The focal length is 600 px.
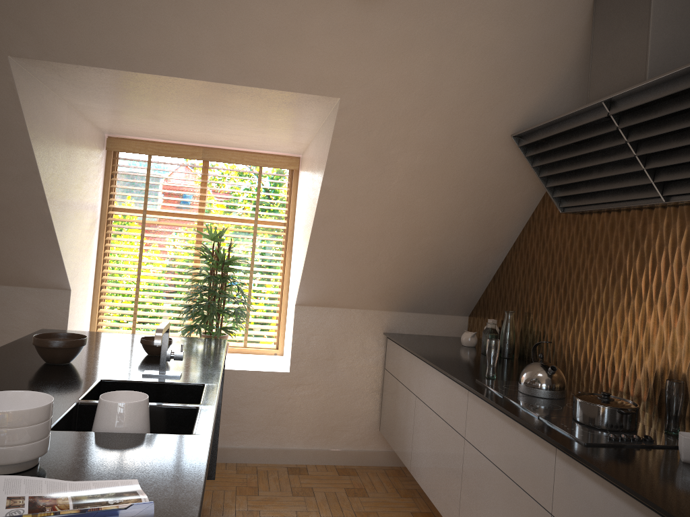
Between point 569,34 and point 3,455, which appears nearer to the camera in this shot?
point 3,455

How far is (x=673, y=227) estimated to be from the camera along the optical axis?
7.66 feet

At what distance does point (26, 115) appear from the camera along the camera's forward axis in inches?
112

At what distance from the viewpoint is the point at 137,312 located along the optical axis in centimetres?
444

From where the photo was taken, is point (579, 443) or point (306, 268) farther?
point (306, 268)

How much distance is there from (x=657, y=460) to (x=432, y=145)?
5.81ft

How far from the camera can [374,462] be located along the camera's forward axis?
13.7 ft

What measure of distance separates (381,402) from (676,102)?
9.32ft

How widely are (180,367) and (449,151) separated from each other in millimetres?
1682

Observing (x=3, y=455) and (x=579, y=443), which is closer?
(x=3, y=455)

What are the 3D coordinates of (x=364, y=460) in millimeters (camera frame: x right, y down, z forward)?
(133, 1583, 4147)

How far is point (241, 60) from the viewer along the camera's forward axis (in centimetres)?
263

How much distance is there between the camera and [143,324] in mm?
4491

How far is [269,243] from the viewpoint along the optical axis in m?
4.75

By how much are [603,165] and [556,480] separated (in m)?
1.34

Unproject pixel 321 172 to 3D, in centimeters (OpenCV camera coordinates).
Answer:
(-13, -33, 329)

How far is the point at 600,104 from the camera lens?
2297 millimetres

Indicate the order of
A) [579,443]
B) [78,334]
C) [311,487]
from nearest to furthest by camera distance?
1. [579,443]
2. [78,334]
3. [311,487]

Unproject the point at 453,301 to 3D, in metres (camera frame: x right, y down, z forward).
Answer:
(0.76, 0.48, 4.16)

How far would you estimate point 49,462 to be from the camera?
55.8 inches

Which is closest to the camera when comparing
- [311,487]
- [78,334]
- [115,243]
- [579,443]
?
[579,443]

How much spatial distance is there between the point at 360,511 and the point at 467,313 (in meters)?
1.55

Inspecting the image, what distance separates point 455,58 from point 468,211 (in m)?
1.05
